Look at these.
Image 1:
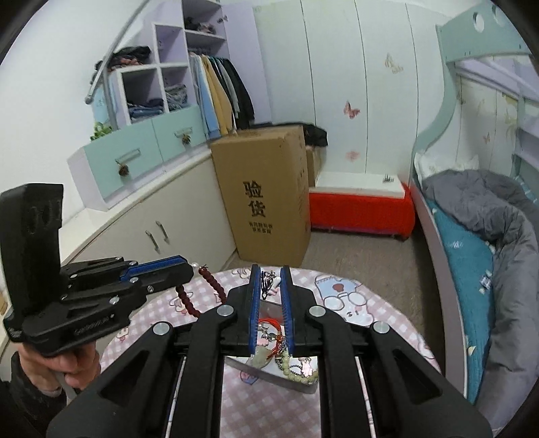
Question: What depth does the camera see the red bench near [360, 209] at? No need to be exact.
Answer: 1302 mm

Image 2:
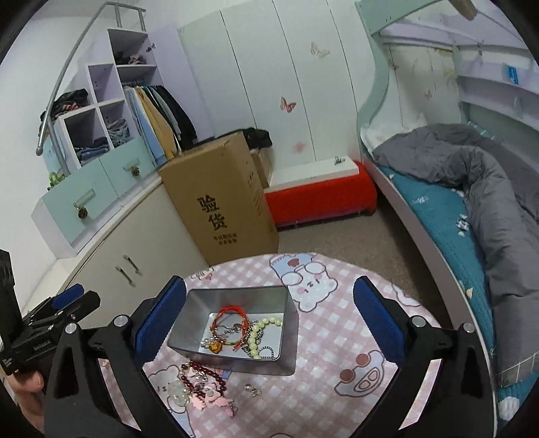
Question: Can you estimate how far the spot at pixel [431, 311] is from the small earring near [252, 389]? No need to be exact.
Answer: 1008 mm

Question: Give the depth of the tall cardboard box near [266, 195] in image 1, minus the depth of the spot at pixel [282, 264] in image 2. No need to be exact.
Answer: 751 mm

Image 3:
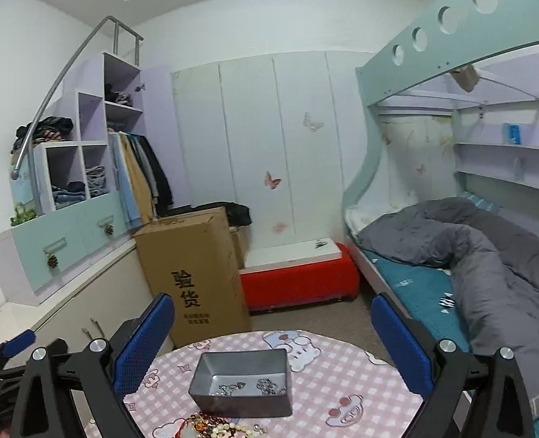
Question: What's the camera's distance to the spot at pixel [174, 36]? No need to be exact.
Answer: 1466 mm

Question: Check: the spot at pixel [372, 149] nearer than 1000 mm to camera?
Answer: no

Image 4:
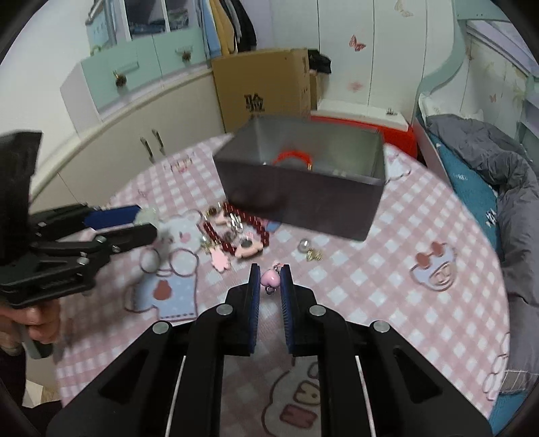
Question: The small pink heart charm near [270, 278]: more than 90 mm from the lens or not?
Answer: yes

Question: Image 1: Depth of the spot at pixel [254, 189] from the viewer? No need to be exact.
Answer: 1102 mm

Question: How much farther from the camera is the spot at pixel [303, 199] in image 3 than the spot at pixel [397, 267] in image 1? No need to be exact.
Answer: 635 mm

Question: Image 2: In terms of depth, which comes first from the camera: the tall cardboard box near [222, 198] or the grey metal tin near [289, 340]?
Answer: the grey metal tin

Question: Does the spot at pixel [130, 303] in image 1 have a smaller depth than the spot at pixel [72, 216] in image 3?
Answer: yes

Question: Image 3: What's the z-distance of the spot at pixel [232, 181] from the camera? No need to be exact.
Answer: 1760 mm

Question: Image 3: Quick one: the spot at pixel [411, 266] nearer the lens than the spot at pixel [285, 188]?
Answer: yes

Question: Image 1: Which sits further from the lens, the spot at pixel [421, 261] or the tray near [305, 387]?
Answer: the spot at pixel [421, 261]

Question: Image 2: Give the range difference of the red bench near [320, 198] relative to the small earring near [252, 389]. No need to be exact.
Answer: 1205 mm

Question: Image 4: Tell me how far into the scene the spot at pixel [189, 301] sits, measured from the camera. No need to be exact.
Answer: 156 mm

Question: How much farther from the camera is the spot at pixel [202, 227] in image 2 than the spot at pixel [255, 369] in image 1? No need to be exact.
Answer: 1004 mm

